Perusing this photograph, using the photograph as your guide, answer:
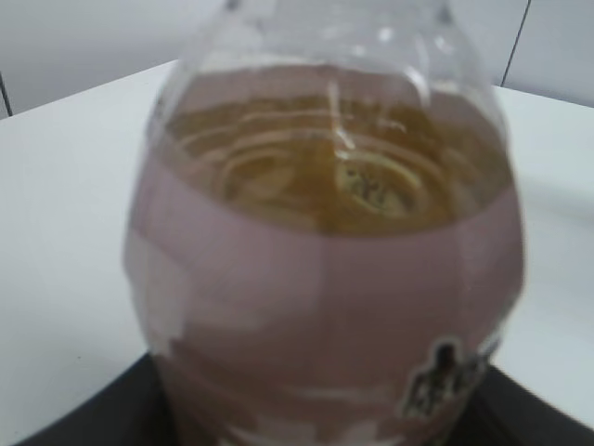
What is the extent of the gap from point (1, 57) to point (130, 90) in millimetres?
140

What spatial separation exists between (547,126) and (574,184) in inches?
4.60

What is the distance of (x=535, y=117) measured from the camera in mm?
496

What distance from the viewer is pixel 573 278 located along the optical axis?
283 mm

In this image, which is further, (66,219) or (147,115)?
(147,115)

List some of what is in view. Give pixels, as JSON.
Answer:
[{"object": "bottle", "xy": [325, 269]}]

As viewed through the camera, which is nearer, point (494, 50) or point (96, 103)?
point (96, 103)

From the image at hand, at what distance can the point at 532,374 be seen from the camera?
220 millimetres

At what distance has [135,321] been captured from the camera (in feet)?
0.730

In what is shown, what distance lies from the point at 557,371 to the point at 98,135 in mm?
348

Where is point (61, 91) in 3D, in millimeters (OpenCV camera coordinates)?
(-269, -133, 527)

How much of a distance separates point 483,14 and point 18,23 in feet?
1.766

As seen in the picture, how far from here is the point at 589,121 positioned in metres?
0.499

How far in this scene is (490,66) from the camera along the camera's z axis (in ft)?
2.000

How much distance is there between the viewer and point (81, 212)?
0.286 meters

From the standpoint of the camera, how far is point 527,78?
23.33 inches

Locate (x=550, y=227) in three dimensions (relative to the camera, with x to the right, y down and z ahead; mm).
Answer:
(180, 14, 326)

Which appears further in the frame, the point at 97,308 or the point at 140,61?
the point at 140,61
